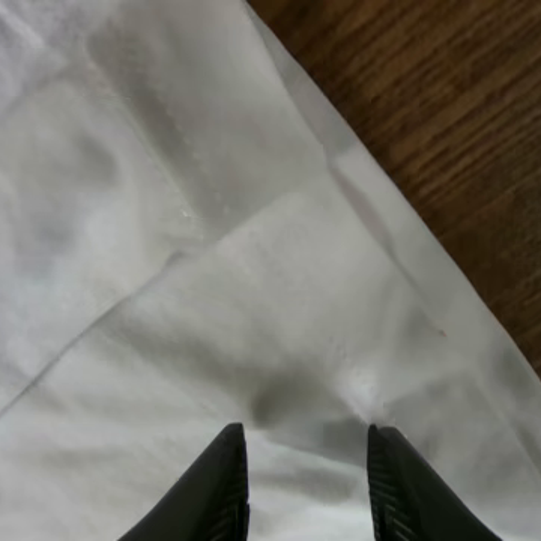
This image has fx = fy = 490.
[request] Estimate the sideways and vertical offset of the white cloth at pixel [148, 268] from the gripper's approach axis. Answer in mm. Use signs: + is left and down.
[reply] [36, -29]
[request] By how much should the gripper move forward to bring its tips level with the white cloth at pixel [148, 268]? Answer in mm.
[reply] 21
